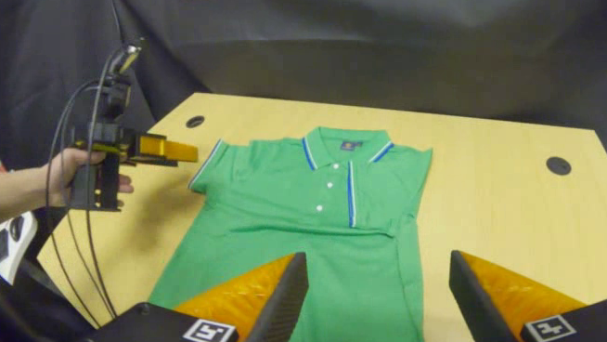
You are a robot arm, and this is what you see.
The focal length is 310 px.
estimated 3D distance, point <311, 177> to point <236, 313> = 17 in.
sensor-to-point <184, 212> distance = 21 in.
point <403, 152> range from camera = 21 in.
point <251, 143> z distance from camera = 25 in.
